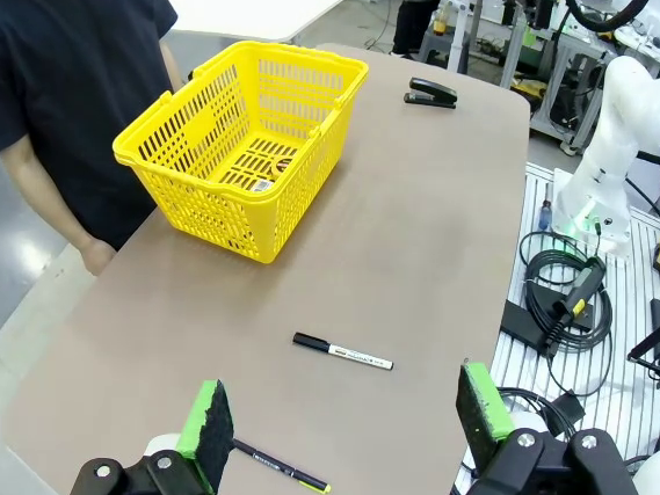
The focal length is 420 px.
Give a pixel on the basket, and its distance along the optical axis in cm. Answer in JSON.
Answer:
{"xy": [248, 145], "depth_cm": 78.8}

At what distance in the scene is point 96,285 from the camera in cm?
59.6

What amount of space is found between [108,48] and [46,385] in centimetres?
56.6

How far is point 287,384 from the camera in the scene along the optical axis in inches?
20.49

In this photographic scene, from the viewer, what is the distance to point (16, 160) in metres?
0.594

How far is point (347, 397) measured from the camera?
0.513 m

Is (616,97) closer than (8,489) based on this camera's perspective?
Yes

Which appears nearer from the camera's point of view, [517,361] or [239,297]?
[239,297]

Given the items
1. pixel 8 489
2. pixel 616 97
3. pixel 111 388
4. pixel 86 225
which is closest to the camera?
pixel 111 388

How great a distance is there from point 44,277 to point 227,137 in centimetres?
144.5

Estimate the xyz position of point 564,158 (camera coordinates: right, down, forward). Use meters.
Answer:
(1.462, -0.558, 2.305)

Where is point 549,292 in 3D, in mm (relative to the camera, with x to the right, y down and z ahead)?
(444, 89, 770)

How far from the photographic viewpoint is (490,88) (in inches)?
38.62

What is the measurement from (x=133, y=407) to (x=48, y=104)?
0.512 m

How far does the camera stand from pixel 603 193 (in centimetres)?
80.1

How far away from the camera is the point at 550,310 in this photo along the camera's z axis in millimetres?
744

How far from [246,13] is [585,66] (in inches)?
82.69

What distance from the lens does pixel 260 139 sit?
0.802 metres
